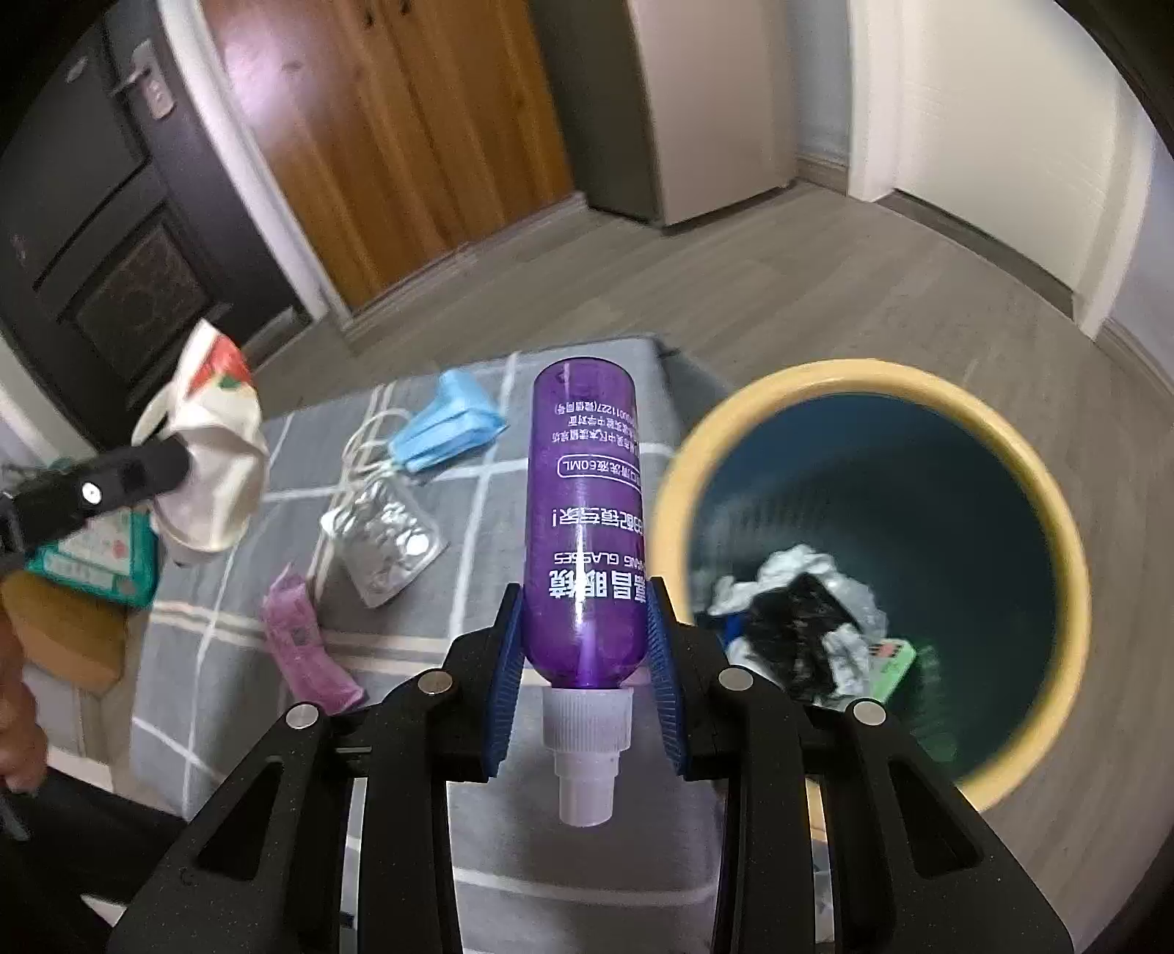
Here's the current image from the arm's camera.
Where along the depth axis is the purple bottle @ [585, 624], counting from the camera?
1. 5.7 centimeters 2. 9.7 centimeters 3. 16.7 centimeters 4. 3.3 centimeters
2
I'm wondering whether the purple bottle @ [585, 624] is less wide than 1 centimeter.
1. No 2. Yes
1
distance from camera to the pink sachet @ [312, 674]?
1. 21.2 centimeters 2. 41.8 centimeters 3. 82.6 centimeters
1
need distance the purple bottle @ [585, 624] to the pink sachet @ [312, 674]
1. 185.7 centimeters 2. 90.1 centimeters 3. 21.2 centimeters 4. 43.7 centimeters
3
